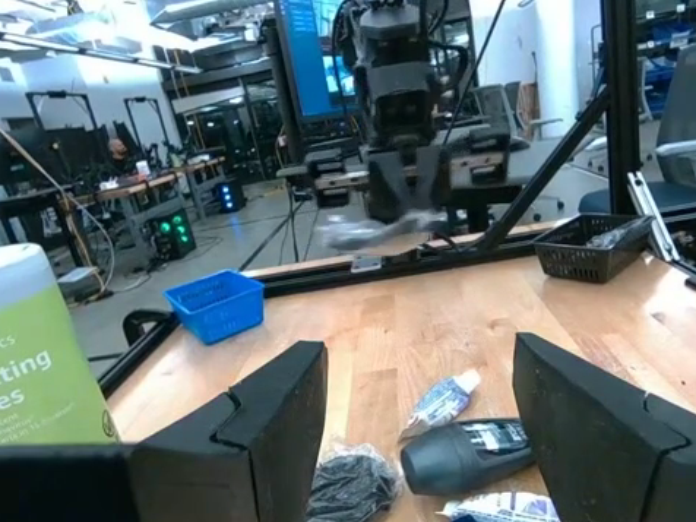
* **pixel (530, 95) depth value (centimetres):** 457.0
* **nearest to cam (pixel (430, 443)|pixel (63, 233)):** pixel (430, 443)
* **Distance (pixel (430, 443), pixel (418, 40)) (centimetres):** 33.8
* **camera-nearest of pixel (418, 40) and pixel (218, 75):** pixel (418, 40)
